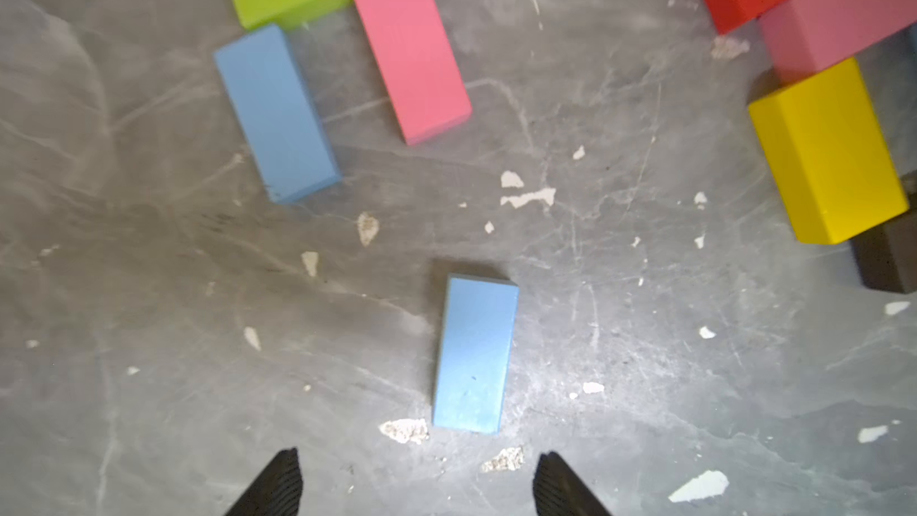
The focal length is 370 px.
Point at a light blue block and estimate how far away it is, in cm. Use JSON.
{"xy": [475, 353], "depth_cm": 15.6}
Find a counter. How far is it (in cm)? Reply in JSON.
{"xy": [44, 227], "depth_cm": 17.4}
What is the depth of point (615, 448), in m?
0.174
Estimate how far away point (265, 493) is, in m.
0.085
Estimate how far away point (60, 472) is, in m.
0.184
